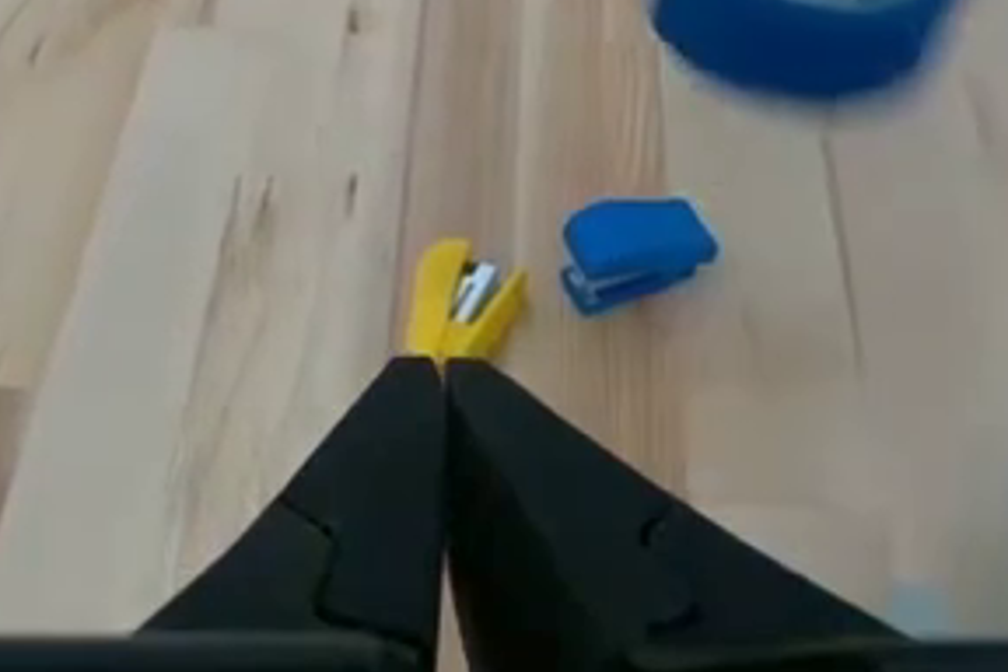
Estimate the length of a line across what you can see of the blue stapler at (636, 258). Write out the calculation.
Actual size ≈ 2.7 cm
Opposite edges: (613, 199), (651, 293)
Size in pixels = √((651 − 613)² + (293 − 199)²) = 101 px
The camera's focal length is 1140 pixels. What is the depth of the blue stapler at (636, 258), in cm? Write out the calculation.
Distance = focal length × actual size ÷ size in pixels = 1140 × 2.7 ÷ 101 = 30.5 cm
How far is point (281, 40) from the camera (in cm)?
40.0
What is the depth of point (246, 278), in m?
0.337
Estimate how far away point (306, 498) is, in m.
0.075
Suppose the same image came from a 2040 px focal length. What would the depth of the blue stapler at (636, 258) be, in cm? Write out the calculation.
Distance = focal length × actual size ÷ size in pixels = 2040 × 2.7 ÷ 101 = 54.5 cm
